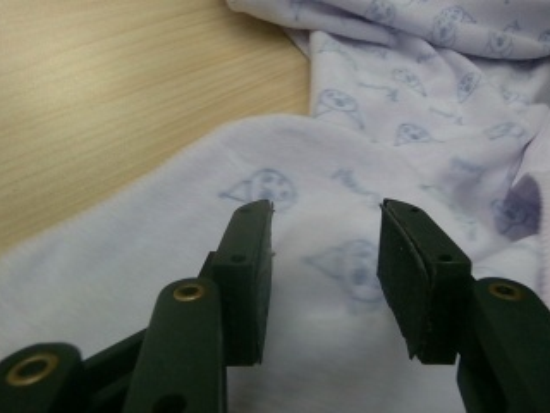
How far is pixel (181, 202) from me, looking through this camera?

16.4 cm.

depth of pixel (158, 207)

16.1 cm.

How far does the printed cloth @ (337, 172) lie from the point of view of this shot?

18.0 cm.

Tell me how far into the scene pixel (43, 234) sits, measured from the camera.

14.4 cm.

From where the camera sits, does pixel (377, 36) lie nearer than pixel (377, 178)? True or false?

False.

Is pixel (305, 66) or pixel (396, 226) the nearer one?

Pixel (396, 226).

